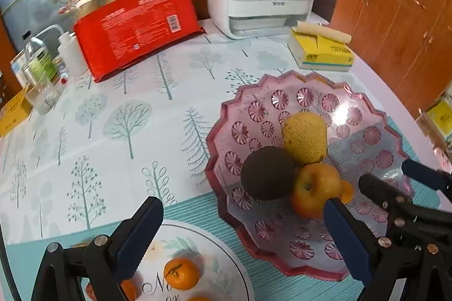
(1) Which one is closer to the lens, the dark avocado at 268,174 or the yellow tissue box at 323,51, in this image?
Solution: dark avocado
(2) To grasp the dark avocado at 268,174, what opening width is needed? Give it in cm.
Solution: 5.9
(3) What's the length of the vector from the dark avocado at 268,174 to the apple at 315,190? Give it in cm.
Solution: 5.4
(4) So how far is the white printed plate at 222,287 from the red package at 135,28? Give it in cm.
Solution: 48.3
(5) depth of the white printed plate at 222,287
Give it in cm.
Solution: 18.8
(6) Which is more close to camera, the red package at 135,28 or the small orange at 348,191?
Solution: small orange
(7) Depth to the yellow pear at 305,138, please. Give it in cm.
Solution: 22.5
